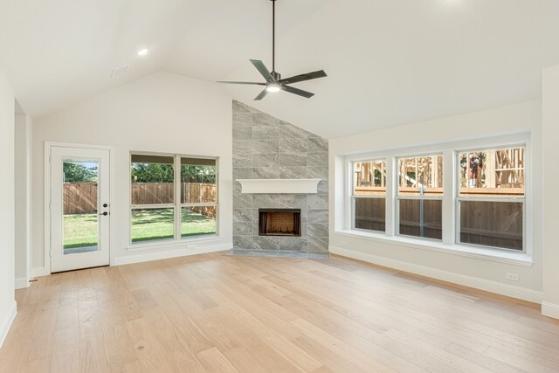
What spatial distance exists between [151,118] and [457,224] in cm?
576

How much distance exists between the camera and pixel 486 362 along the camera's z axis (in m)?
2.26

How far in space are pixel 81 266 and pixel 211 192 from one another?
2.73 meters

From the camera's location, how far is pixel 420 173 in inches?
196

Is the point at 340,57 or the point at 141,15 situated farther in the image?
the point at 340,57

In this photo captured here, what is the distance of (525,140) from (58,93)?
6.16 metres

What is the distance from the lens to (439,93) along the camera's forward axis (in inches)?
149

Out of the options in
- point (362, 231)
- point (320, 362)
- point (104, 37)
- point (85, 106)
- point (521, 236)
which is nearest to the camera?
point (320, 362)

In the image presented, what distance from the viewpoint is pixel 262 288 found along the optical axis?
3.96m

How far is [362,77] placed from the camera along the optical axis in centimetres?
405

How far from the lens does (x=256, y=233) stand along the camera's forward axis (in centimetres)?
637

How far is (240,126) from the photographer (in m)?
6.48

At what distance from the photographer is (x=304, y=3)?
11.0 feet

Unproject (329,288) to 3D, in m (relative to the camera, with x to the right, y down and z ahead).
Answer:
(0.70, 1.43, 3.94)

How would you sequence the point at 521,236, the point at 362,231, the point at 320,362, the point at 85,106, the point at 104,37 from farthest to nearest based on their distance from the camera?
the point at 362,231, the point at 85,106, the point at 521,236, the point at 104,37, the point at 320,362

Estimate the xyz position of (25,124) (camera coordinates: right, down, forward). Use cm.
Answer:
(-357, -87, 396)

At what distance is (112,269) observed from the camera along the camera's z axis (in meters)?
4.88

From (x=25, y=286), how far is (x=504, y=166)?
6949 mm

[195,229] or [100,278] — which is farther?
[195,229]

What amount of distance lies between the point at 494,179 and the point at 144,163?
5.98 metres

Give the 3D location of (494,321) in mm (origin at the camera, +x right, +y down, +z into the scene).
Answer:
(2259, 1420, 2953)

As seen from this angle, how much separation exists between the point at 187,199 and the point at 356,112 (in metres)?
3.85

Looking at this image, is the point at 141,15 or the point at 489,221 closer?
the point at 141,15
